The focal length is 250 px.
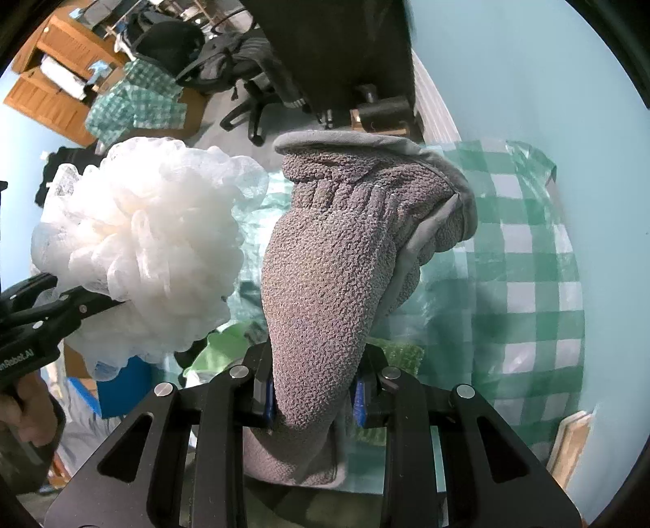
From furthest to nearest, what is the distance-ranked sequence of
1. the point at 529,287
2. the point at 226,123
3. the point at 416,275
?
the point at 226,123, the point at 529,287, the point at 416,275

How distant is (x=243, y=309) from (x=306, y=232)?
240 mm

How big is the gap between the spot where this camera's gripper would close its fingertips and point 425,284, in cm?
14.8

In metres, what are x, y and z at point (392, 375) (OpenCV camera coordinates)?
(0.026, 0.037, 0.074)

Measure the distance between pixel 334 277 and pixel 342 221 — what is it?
1.8 centimetres

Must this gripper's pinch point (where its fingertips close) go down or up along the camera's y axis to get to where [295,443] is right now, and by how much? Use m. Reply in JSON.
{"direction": "down", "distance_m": 0.026}

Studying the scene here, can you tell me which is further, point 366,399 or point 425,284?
point 425,284

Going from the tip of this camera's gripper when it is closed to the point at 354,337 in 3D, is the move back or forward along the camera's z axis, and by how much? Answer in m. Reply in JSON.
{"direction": "back", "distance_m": 0.056}

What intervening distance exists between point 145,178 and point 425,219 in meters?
0.143

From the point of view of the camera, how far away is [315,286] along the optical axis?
76mm

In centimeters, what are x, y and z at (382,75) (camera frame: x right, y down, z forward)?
(27.2, -75.4, 76.8)

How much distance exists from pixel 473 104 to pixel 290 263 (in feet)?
1.762

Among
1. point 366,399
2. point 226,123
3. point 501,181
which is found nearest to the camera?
point 366,399

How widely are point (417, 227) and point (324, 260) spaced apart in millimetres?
37

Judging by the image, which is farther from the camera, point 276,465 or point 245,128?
point 245,128

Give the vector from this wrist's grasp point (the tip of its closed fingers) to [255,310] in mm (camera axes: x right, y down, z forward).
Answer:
(-72, 19, 162)

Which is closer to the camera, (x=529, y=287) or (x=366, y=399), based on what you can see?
(x=366, y=399)

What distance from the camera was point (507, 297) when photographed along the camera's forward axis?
195 mm

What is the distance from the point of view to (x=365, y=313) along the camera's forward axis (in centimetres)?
7.4

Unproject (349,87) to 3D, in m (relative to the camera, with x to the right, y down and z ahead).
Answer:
(0.145, -0.741, 0.858)

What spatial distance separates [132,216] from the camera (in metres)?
0.109

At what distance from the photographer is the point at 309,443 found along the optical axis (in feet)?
0.239

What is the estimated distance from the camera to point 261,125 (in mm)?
1315

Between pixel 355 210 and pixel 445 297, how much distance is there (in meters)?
0.188

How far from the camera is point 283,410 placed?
2.82 inches

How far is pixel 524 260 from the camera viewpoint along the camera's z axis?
0.635 ft

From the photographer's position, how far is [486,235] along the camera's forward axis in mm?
214
